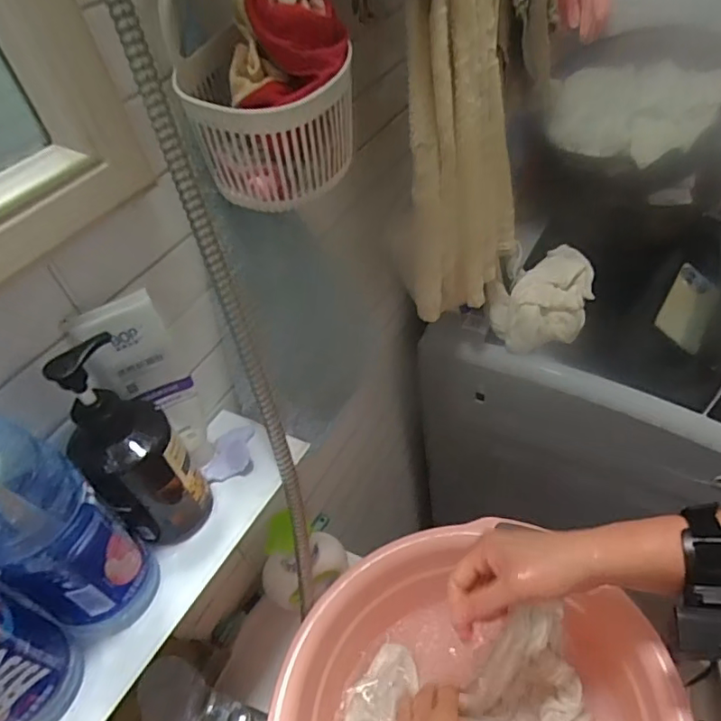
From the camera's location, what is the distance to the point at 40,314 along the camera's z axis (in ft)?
1.256

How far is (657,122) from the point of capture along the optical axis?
0.731 meters

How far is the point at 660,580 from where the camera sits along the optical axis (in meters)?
0.376

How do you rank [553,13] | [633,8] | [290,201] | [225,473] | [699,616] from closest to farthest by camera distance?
1. [699,616]
2. [290,201]
3. [225,473]
4. [553,13]
5. [633,8]

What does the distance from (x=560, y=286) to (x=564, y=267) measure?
29mm

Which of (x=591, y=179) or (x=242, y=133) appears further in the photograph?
(x=591, y=179)

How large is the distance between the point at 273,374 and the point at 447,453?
1.517 feet

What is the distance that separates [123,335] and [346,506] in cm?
57.7

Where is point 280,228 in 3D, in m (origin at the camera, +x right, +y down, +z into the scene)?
(-0.066, -0.110, 0.499)

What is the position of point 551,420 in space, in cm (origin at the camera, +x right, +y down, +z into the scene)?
(27.3, 8.7, 77.5)

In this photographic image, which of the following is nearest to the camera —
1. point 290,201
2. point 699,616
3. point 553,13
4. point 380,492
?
point 699,616

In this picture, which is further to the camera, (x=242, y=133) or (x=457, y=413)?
(x=457, y=413)

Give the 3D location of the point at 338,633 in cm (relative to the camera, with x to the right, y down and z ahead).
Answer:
(-2.0, 26.0, 52.4)

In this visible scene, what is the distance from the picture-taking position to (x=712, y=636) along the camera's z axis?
0.347 m

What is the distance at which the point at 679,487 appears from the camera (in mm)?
764

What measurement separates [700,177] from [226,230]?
769 mm

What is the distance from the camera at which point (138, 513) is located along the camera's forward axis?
420 millimetres

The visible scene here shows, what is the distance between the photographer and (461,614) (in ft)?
1.349

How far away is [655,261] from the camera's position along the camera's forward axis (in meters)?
0.890

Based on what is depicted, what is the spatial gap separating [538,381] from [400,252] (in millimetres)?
249

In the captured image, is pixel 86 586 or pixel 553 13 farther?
pixel 553 13

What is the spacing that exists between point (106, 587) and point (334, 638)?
231 millimetres

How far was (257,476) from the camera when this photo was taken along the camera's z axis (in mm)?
484
